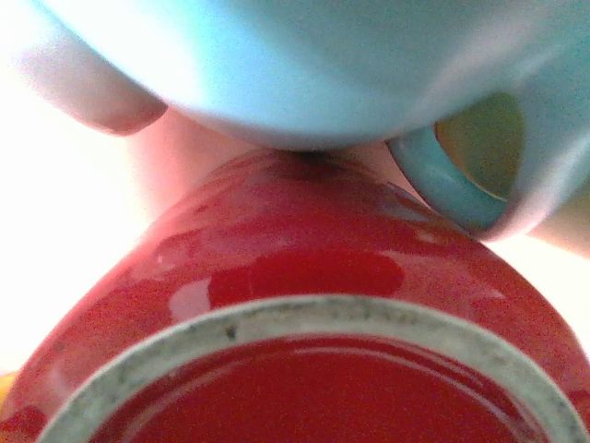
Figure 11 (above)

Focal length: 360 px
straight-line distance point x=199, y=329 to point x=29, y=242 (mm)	113
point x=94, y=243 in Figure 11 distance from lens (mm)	119
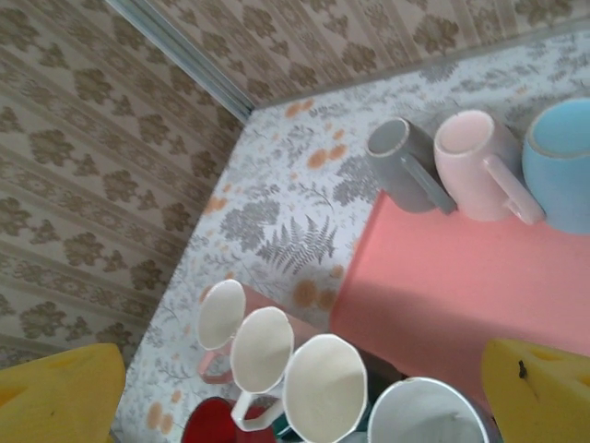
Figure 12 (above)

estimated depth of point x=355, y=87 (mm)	643
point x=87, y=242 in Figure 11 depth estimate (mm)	119
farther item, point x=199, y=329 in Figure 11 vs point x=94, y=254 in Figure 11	point x=94, y=254 in Figure 11
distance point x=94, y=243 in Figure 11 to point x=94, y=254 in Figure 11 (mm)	4
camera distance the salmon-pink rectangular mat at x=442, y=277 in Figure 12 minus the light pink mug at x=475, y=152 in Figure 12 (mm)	72
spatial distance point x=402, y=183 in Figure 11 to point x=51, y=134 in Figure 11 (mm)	112
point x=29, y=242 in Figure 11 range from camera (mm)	118
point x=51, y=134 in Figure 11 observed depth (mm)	110
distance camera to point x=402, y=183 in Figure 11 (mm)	119
